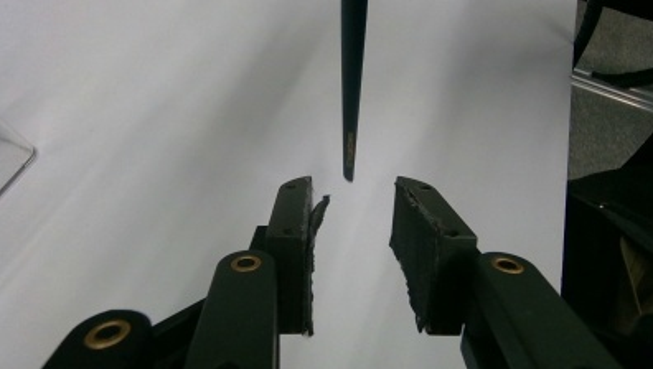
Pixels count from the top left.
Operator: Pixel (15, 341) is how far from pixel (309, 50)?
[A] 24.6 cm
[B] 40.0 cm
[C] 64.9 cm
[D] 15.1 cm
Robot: [A] 24.6 cm
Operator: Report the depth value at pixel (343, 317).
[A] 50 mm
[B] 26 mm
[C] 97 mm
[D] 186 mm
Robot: [D] 186 mm
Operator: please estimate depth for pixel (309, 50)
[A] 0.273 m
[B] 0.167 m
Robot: [A] 0.273 m
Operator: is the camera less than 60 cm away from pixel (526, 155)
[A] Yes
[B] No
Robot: [A] Yes
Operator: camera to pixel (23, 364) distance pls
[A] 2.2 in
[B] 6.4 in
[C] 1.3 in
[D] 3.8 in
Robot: [B] 6.4 in
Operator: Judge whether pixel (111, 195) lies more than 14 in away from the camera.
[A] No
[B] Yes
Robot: [A] No
